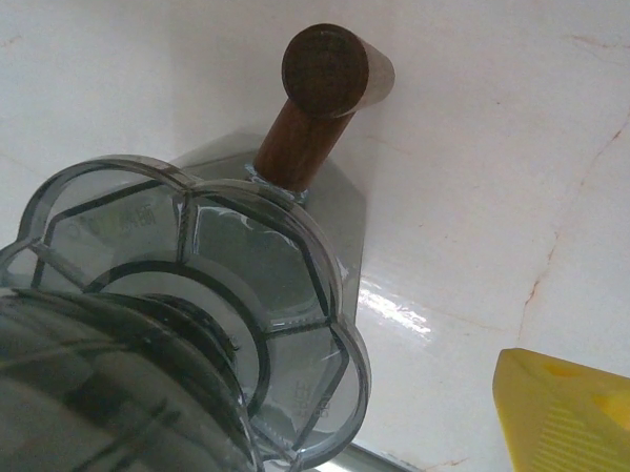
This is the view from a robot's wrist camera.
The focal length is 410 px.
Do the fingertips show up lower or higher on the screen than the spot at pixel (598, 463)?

Higher.

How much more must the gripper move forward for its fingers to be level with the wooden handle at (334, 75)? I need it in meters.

0.022m forward.

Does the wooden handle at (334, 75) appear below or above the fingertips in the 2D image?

Above.

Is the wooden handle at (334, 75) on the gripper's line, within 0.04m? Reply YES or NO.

NO

